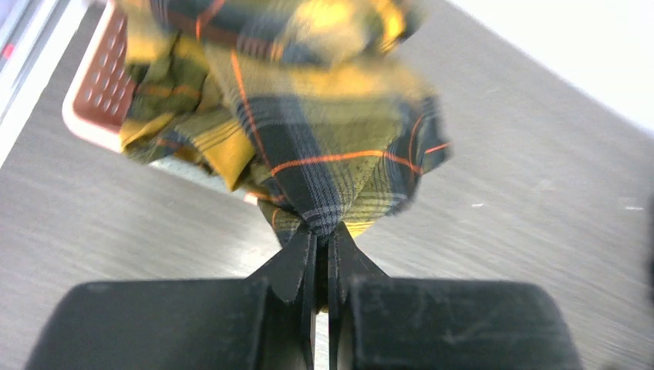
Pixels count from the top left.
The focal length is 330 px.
Which is the far one, the spot at (271, 104) or the spot at (541, 114)?
Answer: The spot at (541, 114).
How far from the camera would you say the spot at (417, 68) is?
Answer: 39.3cm.
Please tell me the depth of the spot at (88, 72) as seen from the camera.
Answer: 24.4cm.
